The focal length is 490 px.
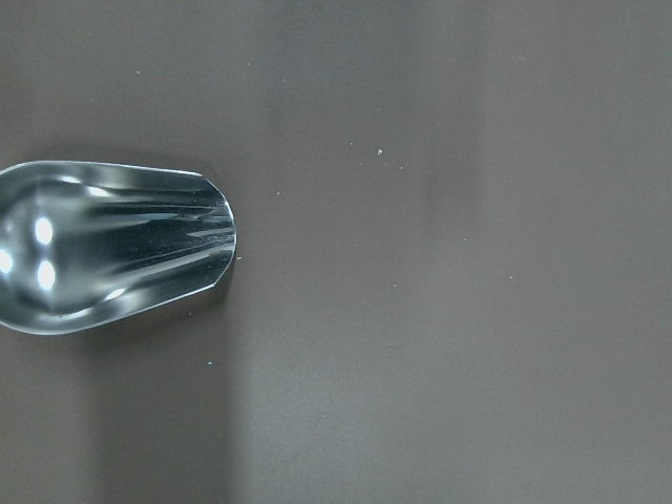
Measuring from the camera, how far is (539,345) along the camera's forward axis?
32.9 centimetres

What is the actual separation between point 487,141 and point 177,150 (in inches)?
7.89

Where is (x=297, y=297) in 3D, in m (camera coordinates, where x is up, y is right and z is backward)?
(-0.031, -0.026, -0.319)

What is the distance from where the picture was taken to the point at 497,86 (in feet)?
1.037

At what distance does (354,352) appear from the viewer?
1.061 ft

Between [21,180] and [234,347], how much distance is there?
6.22 inches

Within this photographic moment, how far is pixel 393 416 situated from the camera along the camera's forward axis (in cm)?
32.7

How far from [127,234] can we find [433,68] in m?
0.219

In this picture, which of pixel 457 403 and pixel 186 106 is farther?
pixel 457 403

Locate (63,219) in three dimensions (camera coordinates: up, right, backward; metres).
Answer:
(0.018, -0.162, -0.286)

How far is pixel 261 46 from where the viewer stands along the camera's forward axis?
0.308 m

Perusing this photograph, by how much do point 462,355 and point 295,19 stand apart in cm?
24.4

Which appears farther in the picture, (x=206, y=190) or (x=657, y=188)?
(x=657, y=188)

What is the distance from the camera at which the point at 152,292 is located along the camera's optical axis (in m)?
0.294

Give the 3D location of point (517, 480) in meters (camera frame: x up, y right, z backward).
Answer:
(-0.159, 0.124, -0.334)

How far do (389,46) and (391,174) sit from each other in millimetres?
82

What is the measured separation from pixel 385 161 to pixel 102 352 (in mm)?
223

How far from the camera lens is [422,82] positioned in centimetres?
31.4

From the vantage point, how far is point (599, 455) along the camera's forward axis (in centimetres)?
33.5

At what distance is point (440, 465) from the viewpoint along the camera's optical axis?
1.086 ft
